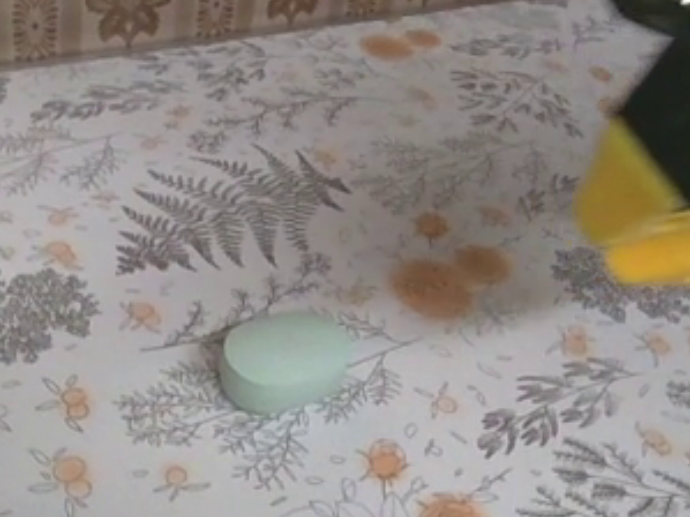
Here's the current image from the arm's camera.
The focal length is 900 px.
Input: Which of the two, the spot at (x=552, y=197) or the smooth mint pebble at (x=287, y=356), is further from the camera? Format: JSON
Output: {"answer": "spot at (x=552, y=197)"}
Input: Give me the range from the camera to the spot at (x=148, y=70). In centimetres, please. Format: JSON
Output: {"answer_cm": 59.5}
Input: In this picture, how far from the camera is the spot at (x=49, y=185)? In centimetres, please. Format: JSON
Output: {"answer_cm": 48.3}
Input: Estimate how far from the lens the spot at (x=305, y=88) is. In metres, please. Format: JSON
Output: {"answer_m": 0.617}
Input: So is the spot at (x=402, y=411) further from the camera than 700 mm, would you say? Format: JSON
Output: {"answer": false}
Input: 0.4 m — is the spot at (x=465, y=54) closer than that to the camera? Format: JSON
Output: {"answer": false}
